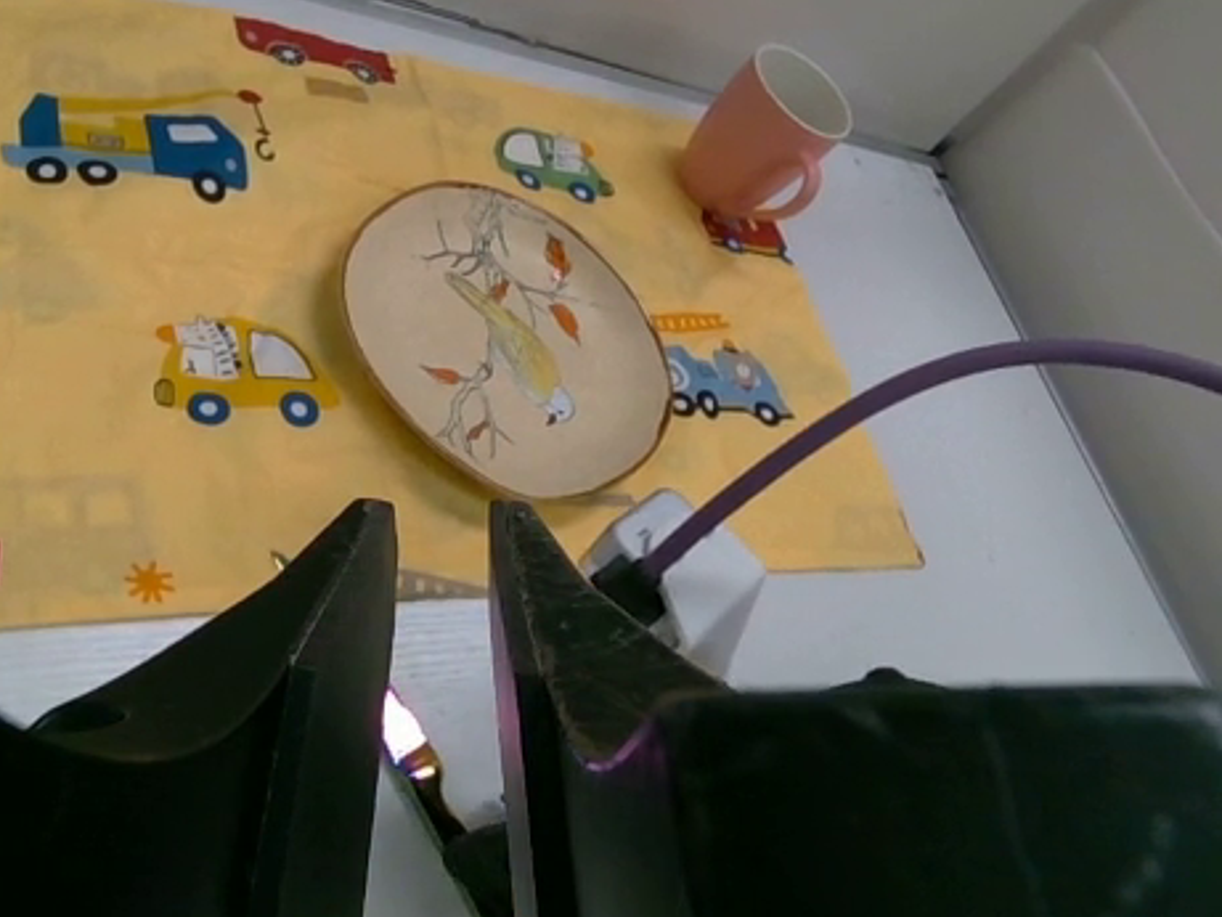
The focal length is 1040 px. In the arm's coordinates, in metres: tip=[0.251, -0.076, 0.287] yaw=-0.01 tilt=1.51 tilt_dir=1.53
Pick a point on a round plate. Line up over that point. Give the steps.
Round plate: at (502, 335)
Where the gripper would land: (95, 870)
Offset right in the image ≈ 0.159 m
Offset up in the image ≈ 0.286 m
Image right, in the arm's axes = (cos(yaw), sin(yaw)) = (cos(-0.01), sin(-0.01)) = (1.000, -0.010)
Image up, in the arm's axes = (-sin(yaw), cos(yaw)) = (0.010, 1.000)
Move = offset right * image right + offset up * image up = 0.159 * (1.000, -0.010) + 0.286 * (0.010, 1.000) = (0.162, 0.284) m
Goal = tip + move = (0.251, -0.076) + (0.162, 0.284) = (0.413, 0.208) m
Distance to move = sqrt(0.162^2 + 0.284^2) = 0.327 m
Already lined up (within 0.02 m)? 0.327 >= 0.02, so no
